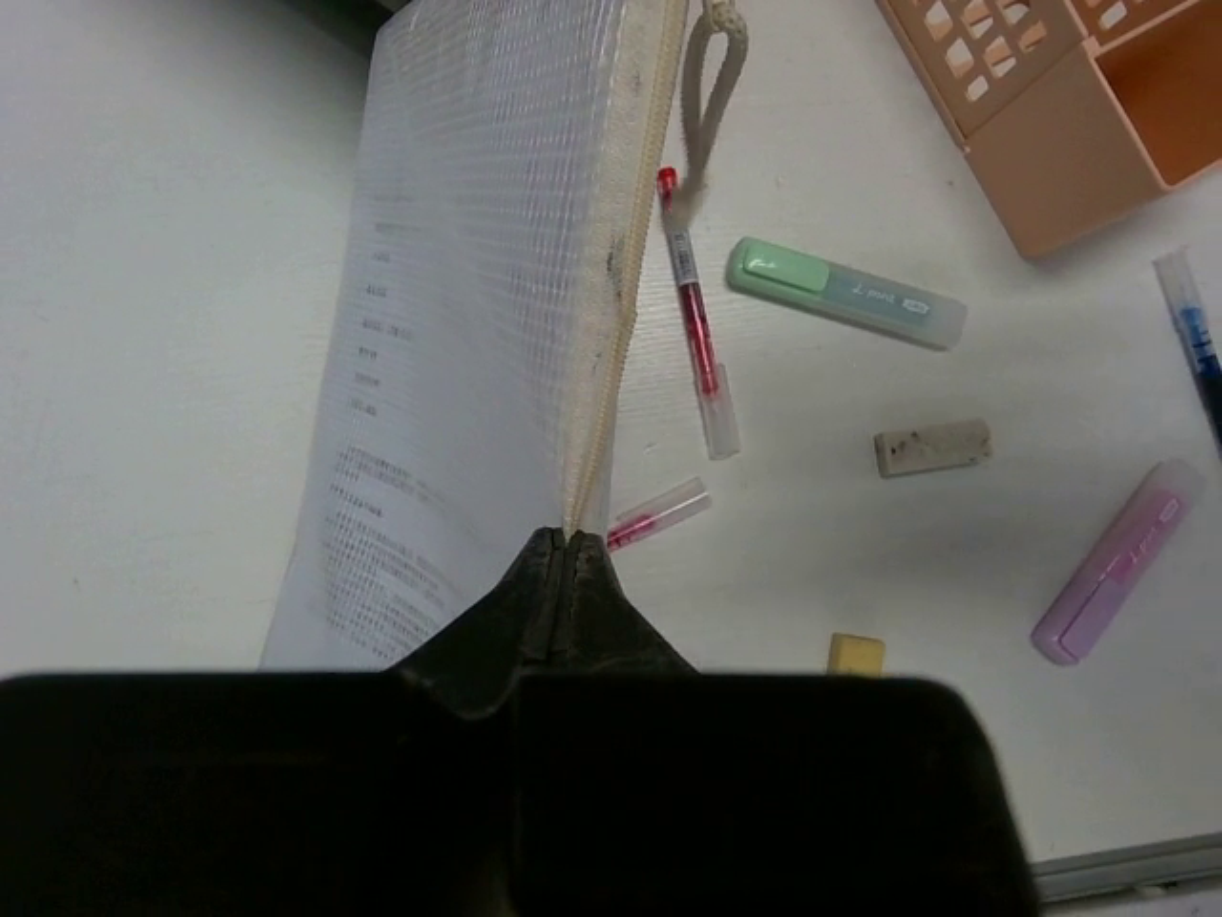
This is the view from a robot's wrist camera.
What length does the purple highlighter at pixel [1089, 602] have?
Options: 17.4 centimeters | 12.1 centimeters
12.1 centimeters
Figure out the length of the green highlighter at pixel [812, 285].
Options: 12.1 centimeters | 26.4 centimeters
12.1 centimeters
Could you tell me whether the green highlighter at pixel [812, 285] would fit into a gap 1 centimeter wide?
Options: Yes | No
No
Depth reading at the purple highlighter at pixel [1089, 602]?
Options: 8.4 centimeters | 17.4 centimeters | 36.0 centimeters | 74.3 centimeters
36.0 centimeters
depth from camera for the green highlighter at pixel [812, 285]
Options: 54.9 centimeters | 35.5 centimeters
35.5 centimeters
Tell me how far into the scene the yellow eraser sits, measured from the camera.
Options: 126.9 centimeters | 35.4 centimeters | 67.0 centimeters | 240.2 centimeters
35.4 centimeters
